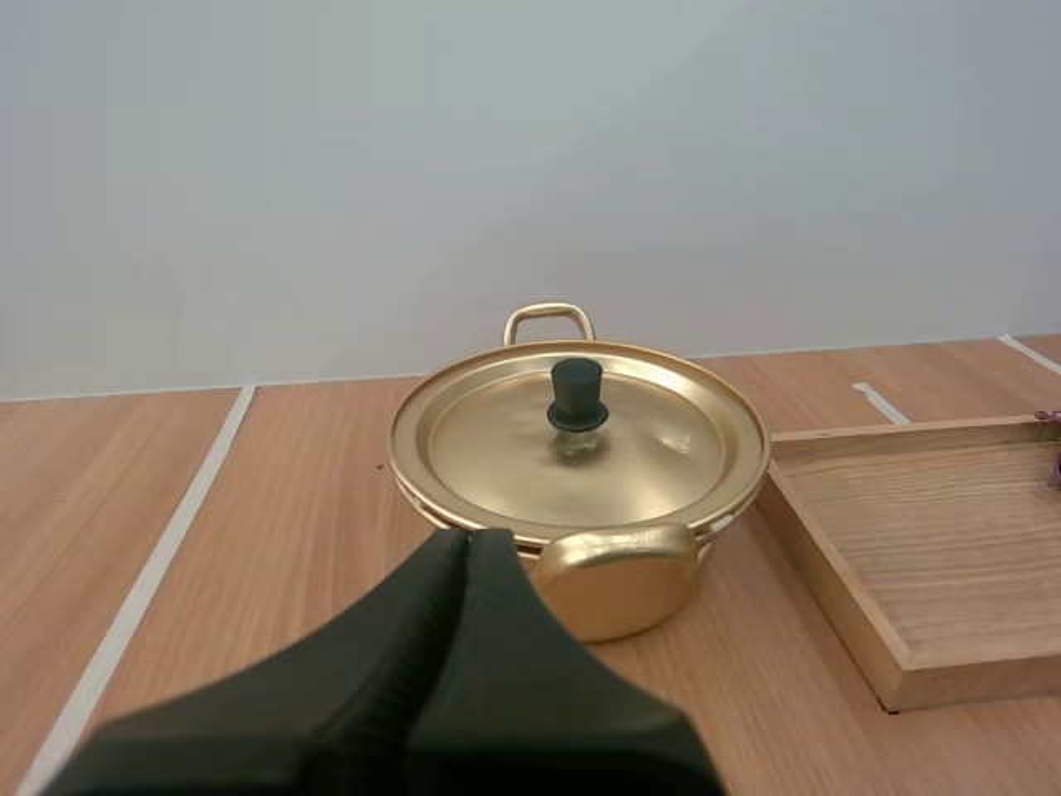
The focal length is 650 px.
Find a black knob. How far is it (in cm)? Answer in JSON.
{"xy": [576, 410], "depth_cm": 28.2}
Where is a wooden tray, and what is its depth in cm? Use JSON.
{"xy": [919, 531], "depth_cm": 32.1}
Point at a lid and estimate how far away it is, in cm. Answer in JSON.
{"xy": [547, 440], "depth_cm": 28.0}
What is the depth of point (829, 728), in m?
0.24
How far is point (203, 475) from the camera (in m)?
0.38
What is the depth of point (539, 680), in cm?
6.4
